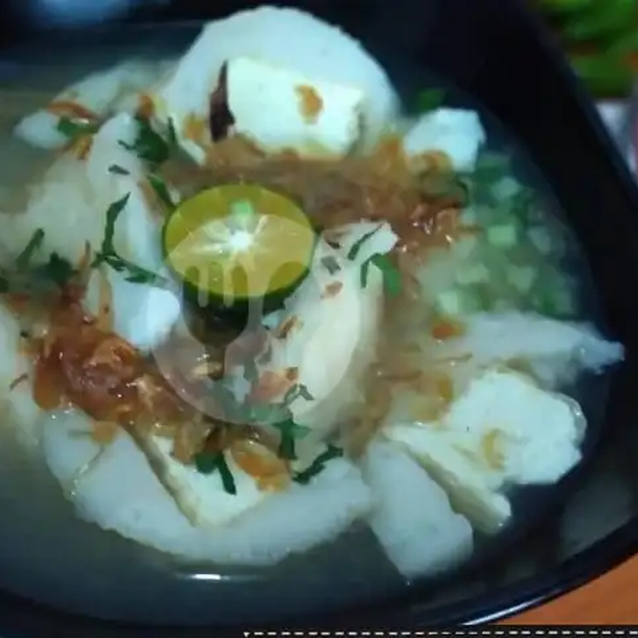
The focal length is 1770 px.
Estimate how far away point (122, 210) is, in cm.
34.2
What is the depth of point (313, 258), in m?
0.336
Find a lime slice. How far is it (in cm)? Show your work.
Position in the image: (238, 243)
Edge pixels: (162, 239), (314, 246)
Span in pixels = sqrt((314 - 162)^2 + (246 - 239)^2) = 152 px
Real span: about 2.9 cm
Distance from the camera = focal length * real span / span in pixels = 1770 * 2.9 / 152 = 33.8 cm
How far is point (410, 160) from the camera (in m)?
0.369
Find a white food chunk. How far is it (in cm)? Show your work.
Position in the image: (164, 521)
Edge pixels: (52, 471), (344, 529)
Span in pixels = sqrt((344 - 52)^2 + (529 - 471)^2) = 298 px
Real span: about 5.3 cm
Distance from the camera = focal length * real span / span in pixels = 1770 * 5.3 / 298 = 31.5 cm
